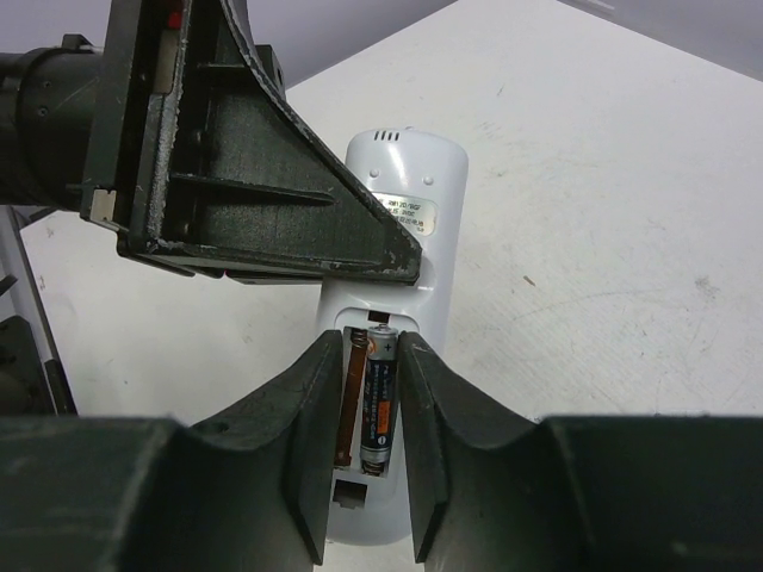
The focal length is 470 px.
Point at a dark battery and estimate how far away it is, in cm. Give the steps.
Position in the image: (377, 428)
Edge pixels: (375, 474), (383, 324)
Span in pixels = sqrt((383 - 375)^2 + (474 - 324)^2) = 150 px
Actual span ≈ 4.8 cm
Distance from the camera = focal length * actual span / span in pixels = 470 * 4.8 / 150 = 15.0 cm
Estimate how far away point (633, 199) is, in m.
0.411
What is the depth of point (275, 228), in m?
0.150
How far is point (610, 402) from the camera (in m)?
0.312
